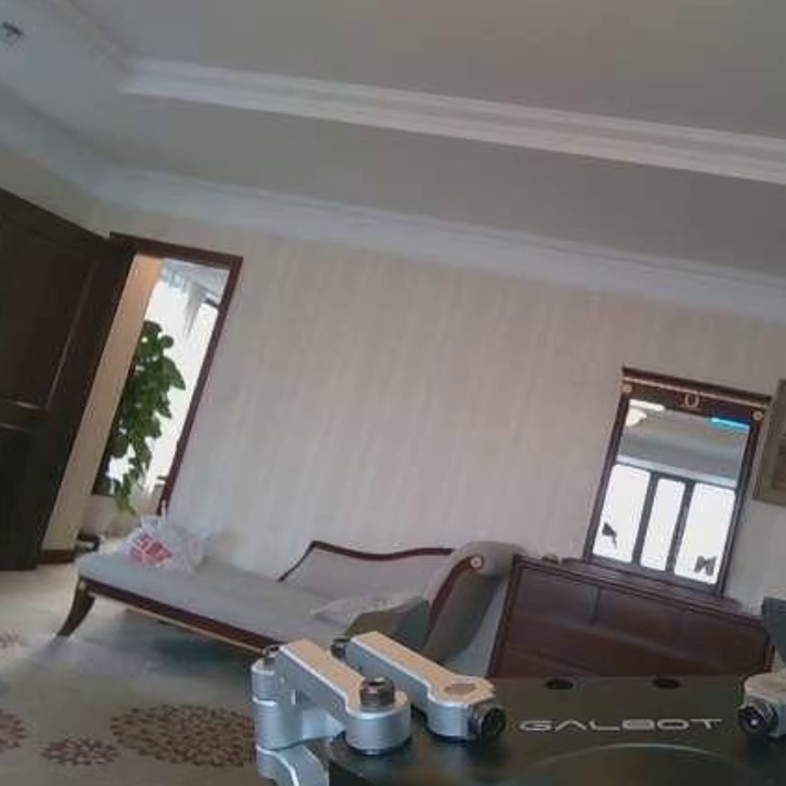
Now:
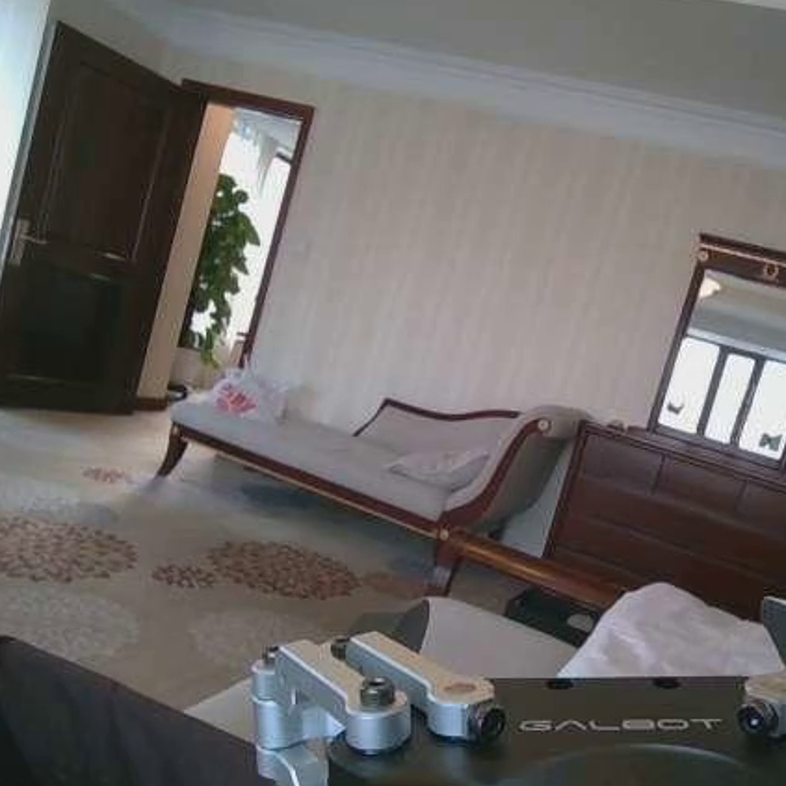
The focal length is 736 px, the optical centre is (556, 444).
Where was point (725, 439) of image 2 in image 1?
[661, 566]
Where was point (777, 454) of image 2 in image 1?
[712, 578]
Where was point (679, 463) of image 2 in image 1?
[616, 594]
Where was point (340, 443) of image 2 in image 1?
[264, 590]
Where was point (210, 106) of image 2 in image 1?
[138, 257]
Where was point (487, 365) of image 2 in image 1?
[418, 501]
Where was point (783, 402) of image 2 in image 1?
[714, 525]
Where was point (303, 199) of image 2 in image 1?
[230, 343]
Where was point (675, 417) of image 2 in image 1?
[609, 546]
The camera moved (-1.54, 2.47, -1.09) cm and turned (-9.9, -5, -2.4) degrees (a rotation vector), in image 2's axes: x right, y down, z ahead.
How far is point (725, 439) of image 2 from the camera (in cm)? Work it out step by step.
In image 1: (661, 566)
Lens distortion: small
With the camera's turn undone = (661, 566) rotated by (9.9, 5, 2.4) degrees = (723, 444)
Parallax in y = 444 - 439 = 5 px, too small to triangulate
Estimated depth ≈ 354.0 cm
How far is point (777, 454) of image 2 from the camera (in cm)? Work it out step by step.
In image 1: (712, 578)
Lens distortion: small
With the camera's turn undone = (712, 578) rotated by (9.9, 5, 2.4) degrees = (774, 459)
Parallax in y = 459 - 454 = 5 px, too small to triangulate
Estimated depth ≈ 348.3 cm
